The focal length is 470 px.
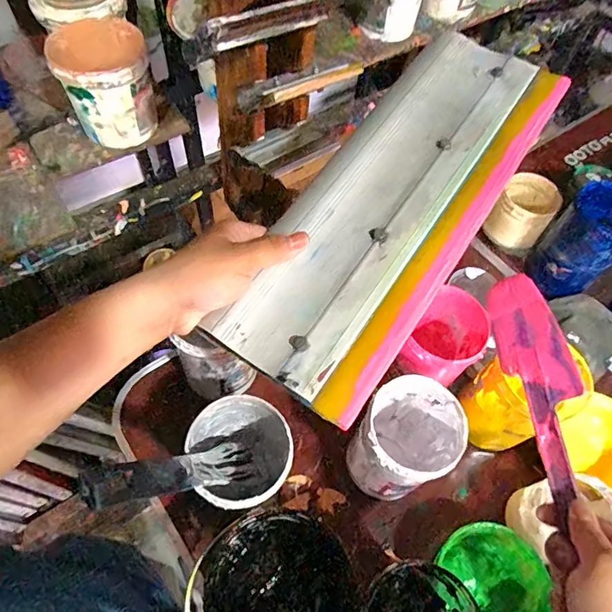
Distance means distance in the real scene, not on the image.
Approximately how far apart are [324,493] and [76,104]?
0.62 m

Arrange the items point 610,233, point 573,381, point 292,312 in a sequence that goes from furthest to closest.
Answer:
point 610,233 → point 573,381 → point 292,312

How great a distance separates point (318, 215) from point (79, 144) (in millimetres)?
526

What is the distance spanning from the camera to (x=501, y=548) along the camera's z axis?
0.53m

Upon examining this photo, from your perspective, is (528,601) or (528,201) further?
(528,201)

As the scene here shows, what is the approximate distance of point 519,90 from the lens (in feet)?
1.31

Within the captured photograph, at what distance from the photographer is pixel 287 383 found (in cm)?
29.1

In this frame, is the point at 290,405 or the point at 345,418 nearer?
the point at 345,418

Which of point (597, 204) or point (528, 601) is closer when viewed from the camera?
point (528, 601)

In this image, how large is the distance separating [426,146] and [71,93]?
0.51 metres

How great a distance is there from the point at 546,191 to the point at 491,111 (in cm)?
43.6

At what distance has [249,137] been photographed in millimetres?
601

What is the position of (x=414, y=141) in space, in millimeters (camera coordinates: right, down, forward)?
(87, -132, 375)

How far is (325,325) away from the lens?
307 millimetres

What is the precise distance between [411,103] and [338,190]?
109 mm

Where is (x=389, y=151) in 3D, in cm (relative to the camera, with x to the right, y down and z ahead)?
(6.7, -12.3, 37.1)

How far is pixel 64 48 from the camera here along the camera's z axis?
64.1cm

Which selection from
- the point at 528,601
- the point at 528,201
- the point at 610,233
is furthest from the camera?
the point at 528,201

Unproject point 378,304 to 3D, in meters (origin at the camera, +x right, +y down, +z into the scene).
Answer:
(0.049, -0.001, 0.315)

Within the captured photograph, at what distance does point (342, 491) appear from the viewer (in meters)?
0.57

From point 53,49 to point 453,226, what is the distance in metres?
0.61

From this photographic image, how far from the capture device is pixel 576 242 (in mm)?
670

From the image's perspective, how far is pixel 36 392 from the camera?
281 millimetres
